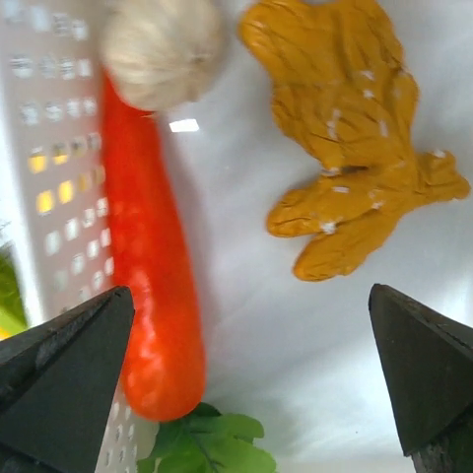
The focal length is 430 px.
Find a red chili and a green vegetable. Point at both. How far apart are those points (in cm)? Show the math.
Red chili: pixel (163, 373), depth ~ 19.9 cm
Green vegetable: pixel (206, 440), depth ~ 22.4 cm
Difference across the image ~ 4.7 cm
Depth difference = 22.4 - 19.9 = 2.5 cm
Straight-line distance = sqrt(difference across the image**2 + depth difference**2) = sqrt(4.7**2 + 2.5**2) = 5.3 cm
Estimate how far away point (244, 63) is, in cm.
19.6
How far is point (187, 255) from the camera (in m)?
0.21
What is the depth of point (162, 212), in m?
0.19
